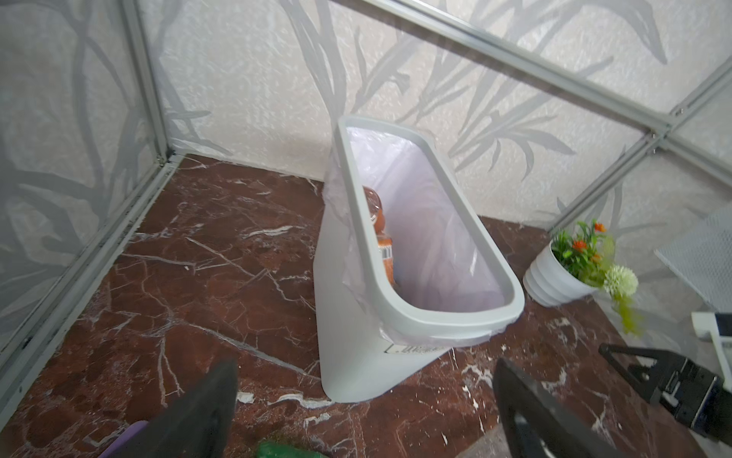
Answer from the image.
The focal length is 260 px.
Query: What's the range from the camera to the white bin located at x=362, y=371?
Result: ~10.5 inches.
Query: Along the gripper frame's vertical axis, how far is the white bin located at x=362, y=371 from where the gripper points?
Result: Down by 6.1 inches.
